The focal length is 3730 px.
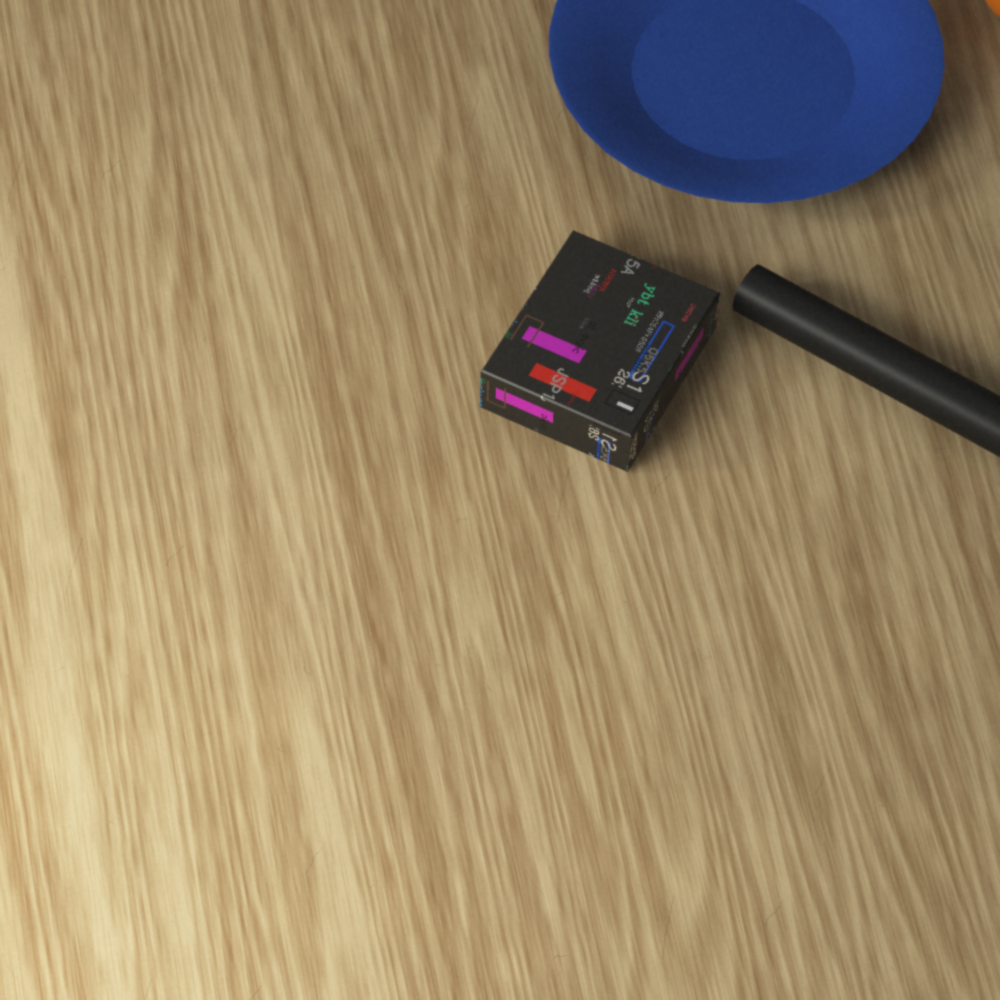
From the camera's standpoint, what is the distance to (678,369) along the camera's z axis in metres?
1.71

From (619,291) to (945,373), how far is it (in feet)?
0.51

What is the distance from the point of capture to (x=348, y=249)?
176.9 centimetres

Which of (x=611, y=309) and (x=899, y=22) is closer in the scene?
(x=611, y=309)

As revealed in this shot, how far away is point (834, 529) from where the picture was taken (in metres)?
1.69

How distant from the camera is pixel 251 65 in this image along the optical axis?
1.83 m

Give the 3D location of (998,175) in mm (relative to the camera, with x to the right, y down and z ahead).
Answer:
(241, -157, 1803)

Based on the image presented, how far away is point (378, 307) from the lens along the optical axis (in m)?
1.75

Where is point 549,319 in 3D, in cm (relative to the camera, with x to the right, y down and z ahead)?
(2.3, -8.3, 171.2)

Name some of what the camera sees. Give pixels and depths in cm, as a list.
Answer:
- box (599, 350): 170.3 cm

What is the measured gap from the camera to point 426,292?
1.76 meters

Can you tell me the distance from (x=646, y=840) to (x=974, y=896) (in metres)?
0.14

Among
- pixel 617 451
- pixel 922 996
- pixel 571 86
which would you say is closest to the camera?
pixel 922 996

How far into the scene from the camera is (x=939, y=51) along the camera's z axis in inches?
71.49

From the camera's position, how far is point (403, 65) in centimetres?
183.3

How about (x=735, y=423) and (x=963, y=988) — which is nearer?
(x=963, y=988)

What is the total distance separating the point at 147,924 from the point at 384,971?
4.02 inches

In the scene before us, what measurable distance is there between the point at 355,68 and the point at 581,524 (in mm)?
287
